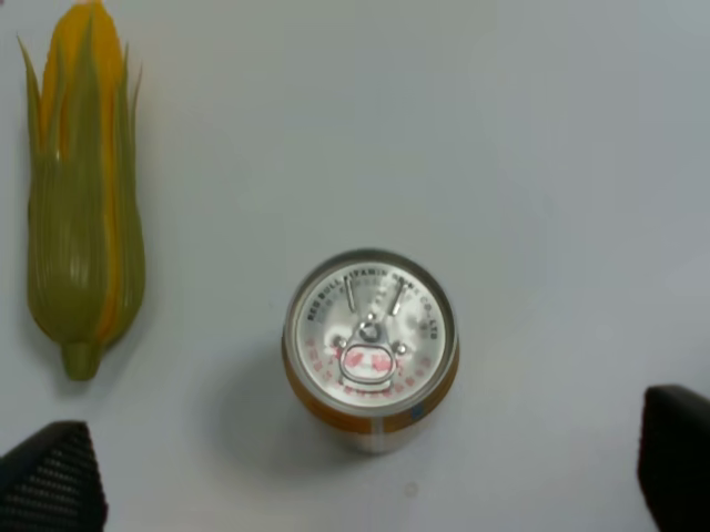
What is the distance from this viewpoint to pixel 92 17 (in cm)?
32.5

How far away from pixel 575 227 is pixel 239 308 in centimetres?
15.9

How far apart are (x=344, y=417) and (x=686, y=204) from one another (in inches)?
8.21

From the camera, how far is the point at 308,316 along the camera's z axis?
8.33 inches

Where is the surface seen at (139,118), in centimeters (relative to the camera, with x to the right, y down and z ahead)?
(-10.9, -7.3, 34.6)

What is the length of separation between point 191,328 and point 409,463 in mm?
111

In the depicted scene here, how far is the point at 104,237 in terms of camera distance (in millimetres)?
278

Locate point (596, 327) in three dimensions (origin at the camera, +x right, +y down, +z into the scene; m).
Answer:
(0.105, 0.029, 0.295)

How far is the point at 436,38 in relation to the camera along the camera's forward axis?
1.187 ft

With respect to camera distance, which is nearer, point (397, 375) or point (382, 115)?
point (397, 375)

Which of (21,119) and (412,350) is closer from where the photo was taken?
(412,350)

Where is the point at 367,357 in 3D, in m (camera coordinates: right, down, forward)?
(0.004, 0.029, 0.206)

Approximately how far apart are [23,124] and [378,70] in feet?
0.60

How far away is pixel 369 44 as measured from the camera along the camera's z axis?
1.185 ft

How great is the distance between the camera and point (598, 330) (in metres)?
0.29

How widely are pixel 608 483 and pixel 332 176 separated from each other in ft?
0.59

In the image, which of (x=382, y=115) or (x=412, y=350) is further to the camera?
(x=382, y=115)

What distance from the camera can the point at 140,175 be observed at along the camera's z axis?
1.090ft

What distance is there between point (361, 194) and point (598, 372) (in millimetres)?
133

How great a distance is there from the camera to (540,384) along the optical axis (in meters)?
0.28

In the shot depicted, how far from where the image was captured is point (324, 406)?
202 millimetres
